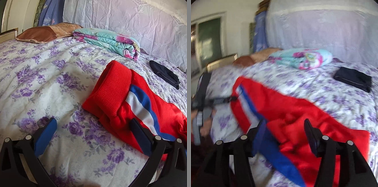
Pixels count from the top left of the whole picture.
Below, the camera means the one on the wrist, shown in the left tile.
The brown pillow at <43, 33> has a depth from the camera of 35.9 centimeters.
The segment joining the folded floral blanket at <108, 39> and the dark folded garment at <164, 75> has a length of 42.3 centimeters.
When the dark folded garment at <164, 75> and the floral bedspread at <39, 80> are compared by camera distance, the farther is the dark folded garment.
From the lens, the folded floral blanket at <108, 39> is about 43.5 centimeters away.
The spot at pixel <110, 90> sits 10.5 centimeters from the camera.
A straight line from the brown pillow at <43, 33> to the spot at pixel <151, 96> would be 56.8 centimeters long.
